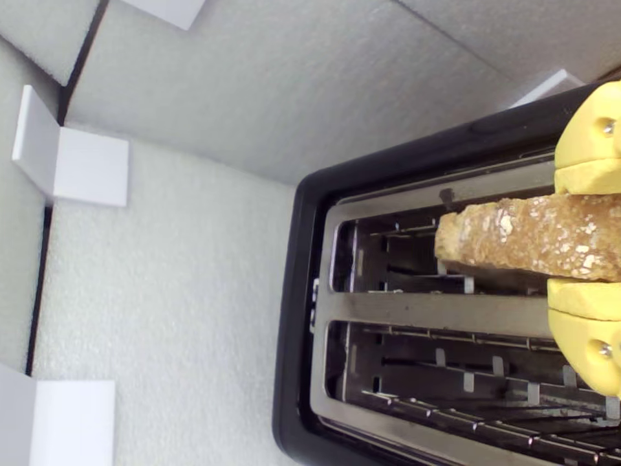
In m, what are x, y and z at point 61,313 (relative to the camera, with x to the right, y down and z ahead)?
(-0.215, 0.070, 0.410)

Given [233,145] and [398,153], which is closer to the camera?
[398,153]

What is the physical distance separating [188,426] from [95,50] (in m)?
0.35

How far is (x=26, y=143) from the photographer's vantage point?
41.8 cm

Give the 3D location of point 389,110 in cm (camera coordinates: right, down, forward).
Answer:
(8.8, -13.6, 53.9)

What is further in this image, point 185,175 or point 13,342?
point 185,175

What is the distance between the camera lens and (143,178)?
0.52 m

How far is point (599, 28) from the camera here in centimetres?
46.4

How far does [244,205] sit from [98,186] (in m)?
0.17

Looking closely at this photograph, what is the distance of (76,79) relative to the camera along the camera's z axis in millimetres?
465

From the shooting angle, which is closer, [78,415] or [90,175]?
[78,415]

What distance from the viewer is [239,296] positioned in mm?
519

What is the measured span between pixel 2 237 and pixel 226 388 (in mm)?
235

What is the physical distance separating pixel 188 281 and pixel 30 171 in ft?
0.57

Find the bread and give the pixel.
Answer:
(536, 237)

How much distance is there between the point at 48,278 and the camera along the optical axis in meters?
0.42

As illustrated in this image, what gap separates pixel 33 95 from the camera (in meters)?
0.44

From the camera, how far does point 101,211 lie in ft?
1.57
